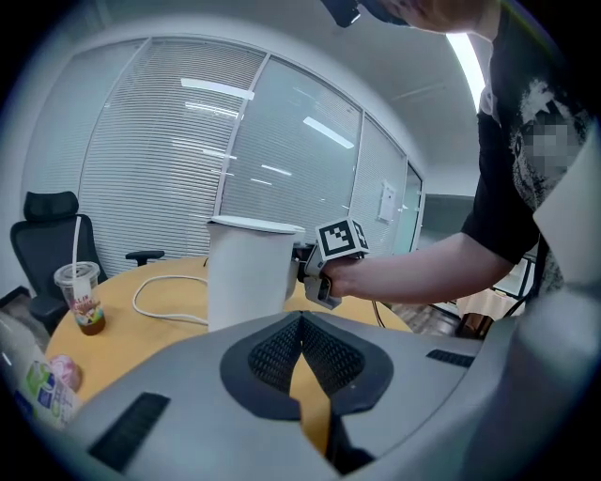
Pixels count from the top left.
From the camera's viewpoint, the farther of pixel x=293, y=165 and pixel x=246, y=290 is pixel x=293, y=165.
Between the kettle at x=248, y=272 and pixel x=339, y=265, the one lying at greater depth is pixel x=339, y=265.
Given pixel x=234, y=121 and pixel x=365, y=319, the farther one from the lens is pixel x=234, y=121.
